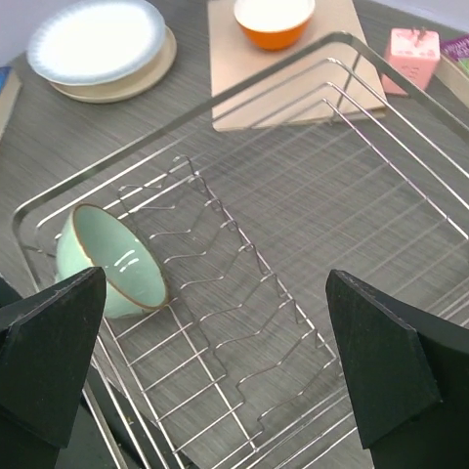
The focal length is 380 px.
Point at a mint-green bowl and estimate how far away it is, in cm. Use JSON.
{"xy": [95, 239], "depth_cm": 36.8}
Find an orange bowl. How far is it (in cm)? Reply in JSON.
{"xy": [273, 23], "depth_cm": 56.9}
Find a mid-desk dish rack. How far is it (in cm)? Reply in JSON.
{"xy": [246, 220], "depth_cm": 45.5}
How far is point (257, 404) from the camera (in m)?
0.360
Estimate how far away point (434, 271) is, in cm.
40.9
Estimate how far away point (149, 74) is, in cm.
55.8
